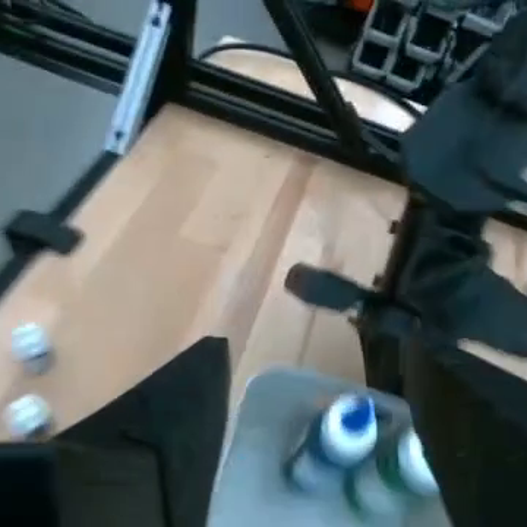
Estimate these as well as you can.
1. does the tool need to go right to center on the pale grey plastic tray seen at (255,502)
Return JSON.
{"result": false}
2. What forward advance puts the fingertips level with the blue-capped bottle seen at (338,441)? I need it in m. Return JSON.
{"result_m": 0.11}
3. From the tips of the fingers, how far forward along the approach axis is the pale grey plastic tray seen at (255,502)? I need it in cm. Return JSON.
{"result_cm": 14}
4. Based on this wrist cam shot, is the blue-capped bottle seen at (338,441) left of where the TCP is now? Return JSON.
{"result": false}
